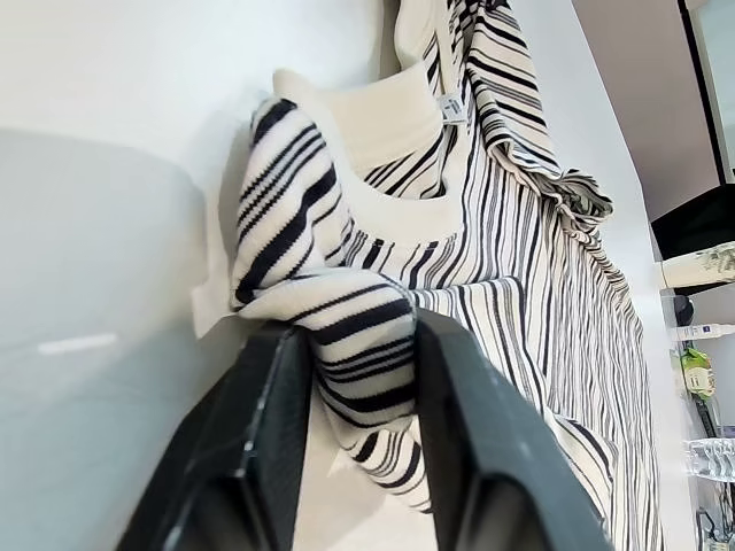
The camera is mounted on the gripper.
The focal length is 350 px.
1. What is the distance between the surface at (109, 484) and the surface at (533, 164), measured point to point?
About 0.274 m
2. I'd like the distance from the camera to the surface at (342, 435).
About 0.099 m
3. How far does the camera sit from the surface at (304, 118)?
About 0.086 m
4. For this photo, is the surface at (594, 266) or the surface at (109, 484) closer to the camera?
The surface at (109, 484)
